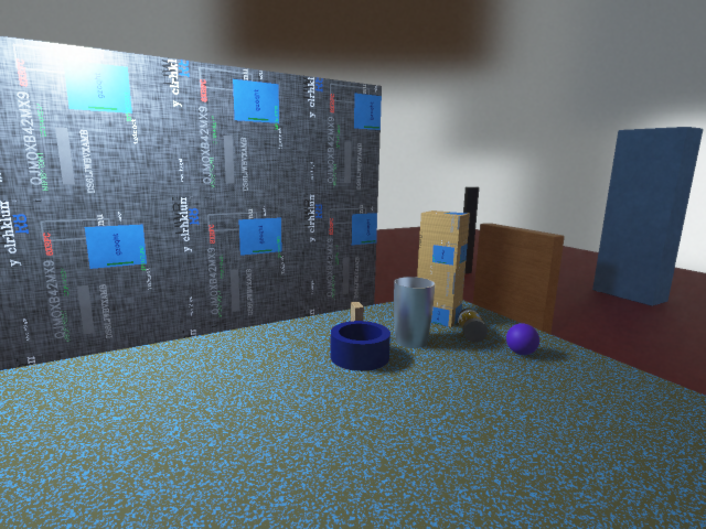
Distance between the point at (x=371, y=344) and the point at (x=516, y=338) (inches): 11 in
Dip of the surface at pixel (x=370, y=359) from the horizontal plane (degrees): 90°
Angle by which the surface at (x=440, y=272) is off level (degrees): 90°
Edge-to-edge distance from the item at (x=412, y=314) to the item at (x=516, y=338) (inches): 5 in
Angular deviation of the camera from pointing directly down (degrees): 76°
